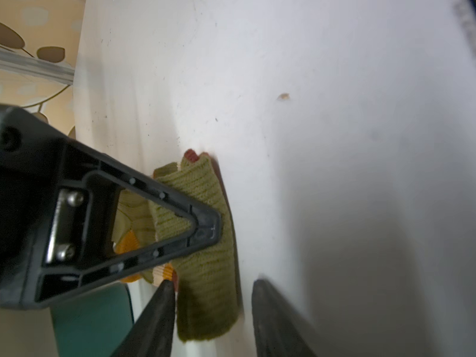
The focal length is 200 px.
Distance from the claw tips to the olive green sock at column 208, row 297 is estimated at 6 mm.
